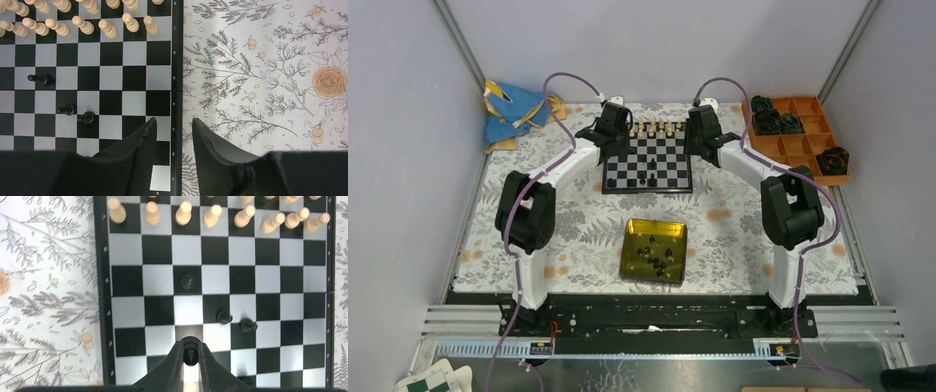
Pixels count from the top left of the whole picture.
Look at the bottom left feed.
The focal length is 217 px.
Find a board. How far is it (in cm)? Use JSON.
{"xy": [266, 279], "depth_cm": 25.3}
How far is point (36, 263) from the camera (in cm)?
22.2
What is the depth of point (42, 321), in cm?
22.7
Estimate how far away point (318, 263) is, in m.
0.264
